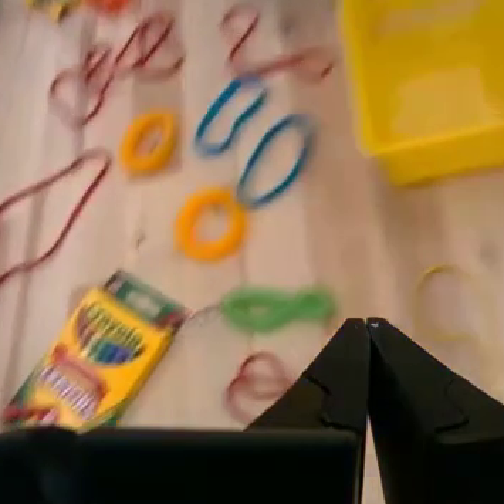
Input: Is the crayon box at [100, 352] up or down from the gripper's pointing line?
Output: down
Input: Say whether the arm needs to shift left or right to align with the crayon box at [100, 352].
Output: left
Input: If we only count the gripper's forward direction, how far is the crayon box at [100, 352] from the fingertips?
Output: roughly 150 millimeters
